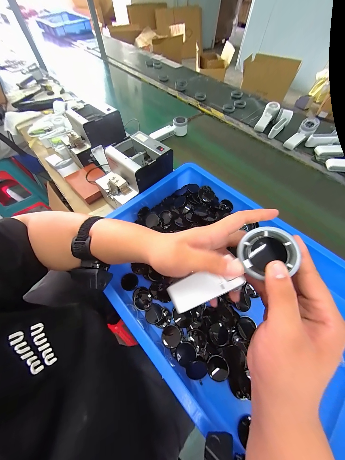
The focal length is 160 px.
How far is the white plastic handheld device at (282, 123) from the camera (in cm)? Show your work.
Endpoints: (286, 109), (271, 139)
Real size ≈ 14.2 cm
Size in pixels = √((286 - 271)² + (139 - 109)²) = 34 px
Distance from the camera = focal length × real size / size in pixels = 160 × 14.2 / 34 = 66.8 cm
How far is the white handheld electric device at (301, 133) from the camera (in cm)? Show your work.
Endpoints: (316, 117), (288, 149)
Real size ≈ 17.1 cm
Size in pixels = √((316 - 288)² + (149 - 117)²) = 43 px
Distance from the camera = focal length × real size / size in pixels = 160 × 17.1 / 43 = 63.6 cm
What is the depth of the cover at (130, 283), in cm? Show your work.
Endpoints: (129, 272), (129, 291)
Real size ≈ 4.2 cm
Size in pixels = 291 - 272 = 19 px
Distance from the camera = focal length × real size / size in pixels = 160 × 4.2 / 19 = 35.4 cm
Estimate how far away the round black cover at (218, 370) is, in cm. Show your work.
Endpoints: (218, 355), (218, 382)
Real size ≈ 4.8 cm
Size in pixels = 382 - 355 = 27 px
Distance from the camera = focal length × real size / size in pixels = 160 × 4.8 / 27 = 28.4 cm
